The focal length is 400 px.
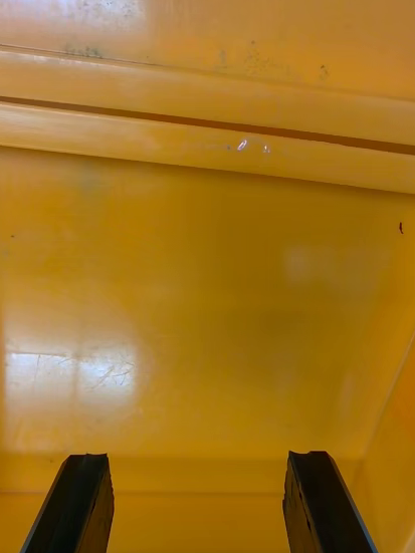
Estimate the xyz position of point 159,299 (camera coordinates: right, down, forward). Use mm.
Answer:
(-30, 14, 247)

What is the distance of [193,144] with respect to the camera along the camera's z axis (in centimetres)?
15.0

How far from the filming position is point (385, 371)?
0.950 ft

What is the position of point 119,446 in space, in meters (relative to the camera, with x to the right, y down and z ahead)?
(-0.066, 0.128, 0.294)

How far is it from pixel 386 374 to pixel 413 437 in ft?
0.15

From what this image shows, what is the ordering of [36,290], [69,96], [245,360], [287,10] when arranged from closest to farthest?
[69,96]
[287,10]
[36,290]
[245,360]

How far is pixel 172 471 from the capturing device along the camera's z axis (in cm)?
31.0

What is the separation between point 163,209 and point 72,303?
8.2cm

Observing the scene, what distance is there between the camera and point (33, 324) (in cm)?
24.5

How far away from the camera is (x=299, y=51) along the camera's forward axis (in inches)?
7.80

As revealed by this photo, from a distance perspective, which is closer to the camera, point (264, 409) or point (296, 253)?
point (296, 253)

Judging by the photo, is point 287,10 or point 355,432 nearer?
point 287,10

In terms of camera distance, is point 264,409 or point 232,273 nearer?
point 232,273

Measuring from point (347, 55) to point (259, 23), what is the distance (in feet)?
0.16

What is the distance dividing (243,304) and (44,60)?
171 mm

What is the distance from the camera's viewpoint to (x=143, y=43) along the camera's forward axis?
7.48 inches

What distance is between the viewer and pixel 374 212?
0.777 feet

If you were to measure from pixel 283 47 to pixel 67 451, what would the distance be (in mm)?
298

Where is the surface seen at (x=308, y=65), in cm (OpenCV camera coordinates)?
(5.2, -10.7, 20.1)

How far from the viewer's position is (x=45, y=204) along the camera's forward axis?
21.6 centimetres

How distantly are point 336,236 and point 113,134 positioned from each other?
151 mm

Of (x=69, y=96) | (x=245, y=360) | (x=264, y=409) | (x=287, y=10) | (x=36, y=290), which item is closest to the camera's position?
(x=69, y=96)

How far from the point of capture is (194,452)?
0.997ft
